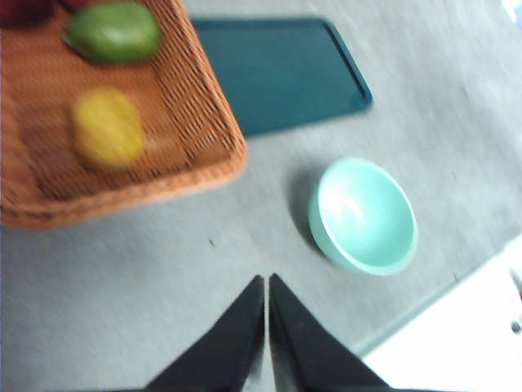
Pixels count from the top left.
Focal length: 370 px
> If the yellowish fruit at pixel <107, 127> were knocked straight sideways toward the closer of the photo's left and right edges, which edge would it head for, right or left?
left
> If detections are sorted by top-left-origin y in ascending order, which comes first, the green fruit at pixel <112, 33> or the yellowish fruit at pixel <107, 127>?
the green fruit
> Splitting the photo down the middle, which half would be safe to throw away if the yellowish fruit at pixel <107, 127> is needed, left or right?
right
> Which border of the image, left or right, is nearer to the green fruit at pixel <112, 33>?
left
